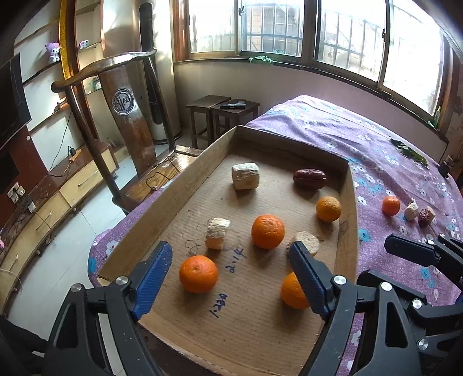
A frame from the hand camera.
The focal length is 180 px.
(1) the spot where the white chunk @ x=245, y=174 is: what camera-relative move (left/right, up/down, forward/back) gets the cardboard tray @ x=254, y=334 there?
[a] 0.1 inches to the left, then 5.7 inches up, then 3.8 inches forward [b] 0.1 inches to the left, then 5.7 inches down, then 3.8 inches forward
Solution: [a]
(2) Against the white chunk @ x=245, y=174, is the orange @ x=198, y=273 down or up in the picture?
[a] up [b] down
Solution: [b]
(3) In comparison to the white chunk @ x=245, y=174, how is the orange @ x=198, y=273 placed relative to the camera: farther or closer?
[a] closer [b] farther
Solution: [a]
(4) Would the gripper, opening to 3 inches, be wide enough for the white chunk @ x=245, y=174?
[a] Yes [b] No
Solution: [a]
